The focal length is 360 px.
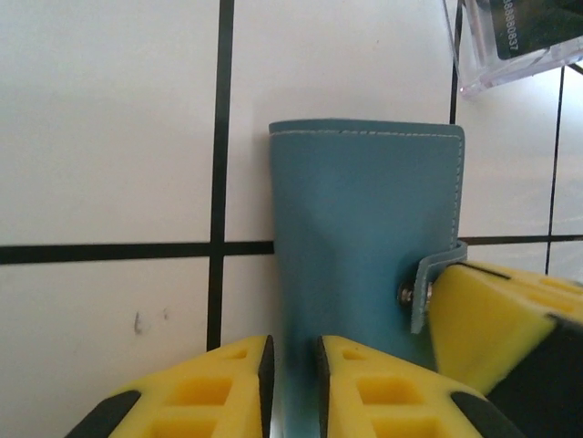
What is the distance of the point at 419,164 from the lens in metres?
0.104

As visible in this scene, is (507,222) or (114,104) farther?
(507,222)

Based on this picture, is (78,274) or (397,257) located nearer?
(78,274)

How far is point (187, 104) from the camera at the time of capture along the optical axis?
0.088m

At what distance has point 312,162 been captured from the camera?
88mm

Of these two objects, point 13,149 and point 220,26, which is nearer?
point 13,149

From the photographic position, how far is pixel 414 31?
0.131 meters

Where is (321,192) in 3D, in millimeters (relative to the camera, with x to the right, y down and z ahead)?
(8, -7, 89)

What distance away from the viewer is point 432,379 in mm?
67

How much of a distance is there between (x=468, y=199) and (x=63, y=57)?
15.2 cm

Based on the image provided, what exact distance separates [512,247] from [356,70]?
128mm

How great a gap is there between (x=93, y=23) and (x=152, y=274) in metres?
0.057

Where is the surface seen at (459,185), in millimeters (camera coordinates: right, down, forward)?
(54, -11, 113)

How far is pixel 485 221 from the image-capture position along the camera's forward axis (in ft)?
0.542

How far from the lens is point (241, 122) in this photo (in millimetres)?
96

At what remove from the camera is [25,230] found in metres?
0.072
